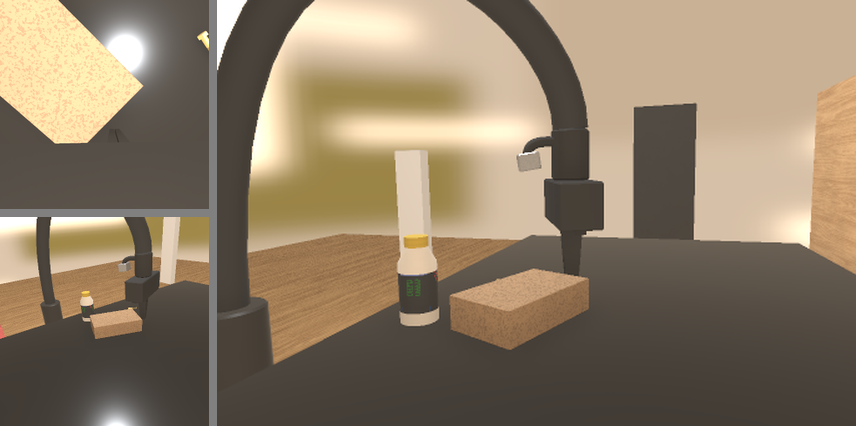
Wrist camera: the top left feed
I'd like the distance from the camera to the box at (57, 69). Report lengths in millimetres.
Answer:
Depth: 138 millimetres.
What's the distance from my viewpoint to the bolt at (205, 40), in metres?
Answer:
Its depth is about 0.172 metres.
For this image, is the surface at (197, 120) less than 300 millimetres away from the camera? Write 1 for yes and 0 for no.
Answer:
1
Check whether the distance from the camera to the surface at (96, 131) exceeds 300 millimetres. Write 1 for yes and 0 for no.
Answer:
0
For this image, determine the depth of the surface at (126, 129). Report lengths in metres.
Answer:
Roughly 0.192 metres.
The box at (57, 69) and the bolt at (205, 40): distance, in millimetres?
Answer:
~158 millimetres
